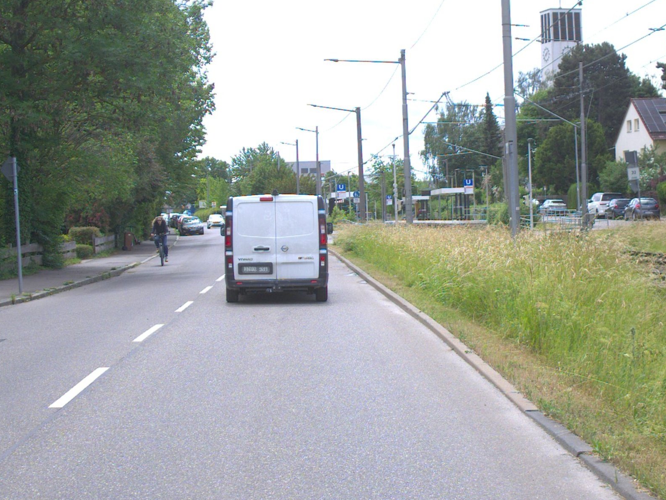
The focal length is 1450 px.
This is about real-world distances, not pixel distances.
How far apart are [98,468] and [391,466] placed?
1.78m

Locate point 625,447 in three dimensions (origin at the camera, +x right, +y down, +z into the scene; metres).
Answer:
(1.81, 1.21, 9.00)

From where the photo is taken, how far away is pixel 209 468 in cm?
878

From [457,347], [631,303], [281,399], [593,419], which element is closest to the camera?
[593,419]

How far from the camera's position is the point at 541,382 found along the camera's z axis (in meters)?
12.4

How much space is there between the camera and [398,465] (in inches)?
353

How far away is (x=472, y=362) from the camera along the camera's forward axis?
1470 centimetres

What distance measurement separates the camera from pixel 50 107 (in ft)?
145

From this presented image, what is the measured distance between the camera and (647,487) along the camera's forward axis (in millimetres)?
7879

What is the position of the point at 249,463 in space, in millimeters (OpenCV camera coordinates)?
(-514, 1305, 8914)

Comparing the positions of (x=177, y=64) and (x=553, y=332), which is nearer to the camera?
(x=553, y=332)

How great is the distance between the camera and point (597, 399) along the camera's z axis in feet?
37.6

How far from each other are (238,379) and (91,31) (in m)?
32.9

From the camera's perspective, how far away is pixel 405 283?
97.5ft

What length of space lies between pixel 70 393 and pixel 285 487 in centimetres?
475

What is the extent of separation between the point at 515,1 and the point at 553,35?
21.6ft

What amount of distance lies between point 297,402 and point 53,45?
35312 millimetres

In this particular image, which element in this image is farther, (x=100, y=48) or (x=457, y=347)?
(x=100, y=48)

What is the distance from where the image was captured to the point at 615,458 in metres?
8.84

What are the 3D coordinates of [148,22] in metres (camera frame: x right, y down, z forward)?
(-5.25, -6.43, 41.15)

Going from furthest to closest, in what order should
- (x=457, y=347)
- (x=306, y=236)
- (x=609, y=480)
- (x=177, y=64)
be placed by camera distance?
(x=177, y=64), (x=306, y=236), (x=457, y=347), (x=609, y=480)

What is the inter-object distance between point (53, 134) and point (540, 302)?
100 feet

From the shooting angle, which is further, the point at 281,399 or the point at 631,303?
the point at 631,303
